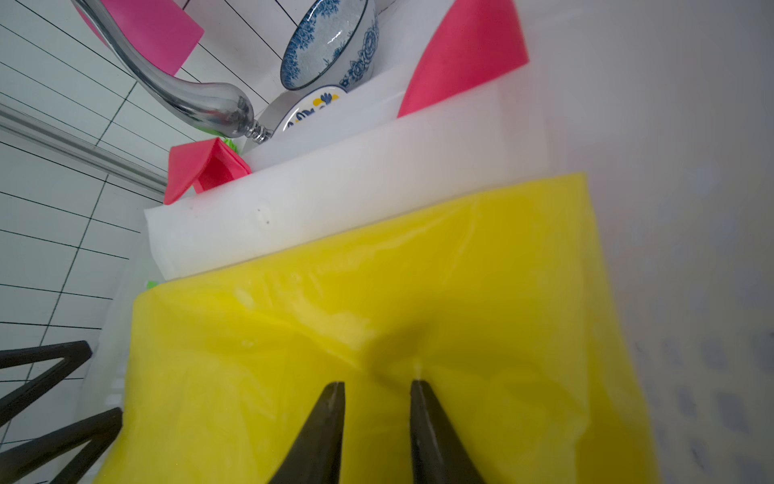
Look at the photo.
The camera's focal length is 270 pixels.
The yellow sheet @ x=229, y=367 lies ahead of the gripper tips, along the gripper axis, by 3.6cm.
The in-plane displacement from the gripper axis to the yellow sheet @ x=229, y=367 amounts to 7.7cm left and 2.9cm down.
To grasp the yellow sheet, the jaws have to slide left.
